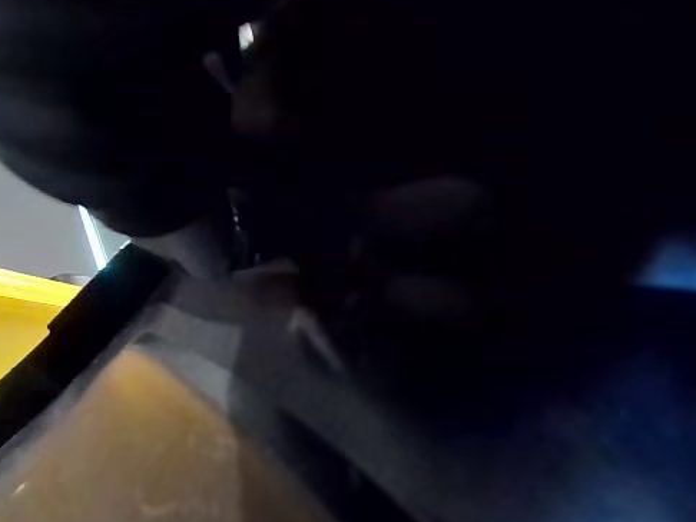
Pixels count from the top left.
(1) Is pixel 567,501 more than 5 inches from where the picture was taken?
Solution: No.
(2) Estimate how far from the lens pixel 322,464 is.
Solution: 2.8 inches.
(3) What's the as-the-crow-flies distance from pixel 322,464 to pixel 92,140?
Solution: 2.3 inches.
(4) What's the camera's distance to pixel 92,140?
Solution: 2.3 inches.
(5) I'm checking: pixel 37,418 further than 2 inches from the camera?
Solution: Yes.
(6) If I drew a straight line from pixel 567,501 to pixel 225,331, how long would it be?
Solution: 2.6 inches.
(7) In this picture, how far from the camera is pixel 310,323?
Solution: 3.3 inches.
